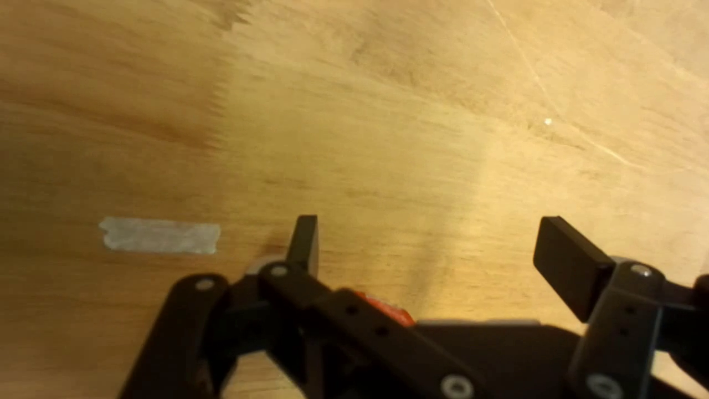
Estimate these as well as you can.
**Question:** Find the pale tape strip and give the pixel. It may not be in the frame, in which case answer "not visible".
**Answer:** (160, 235)

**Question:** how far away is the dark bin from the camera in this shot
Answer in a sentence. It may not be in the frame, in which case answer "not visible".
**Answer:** not visible

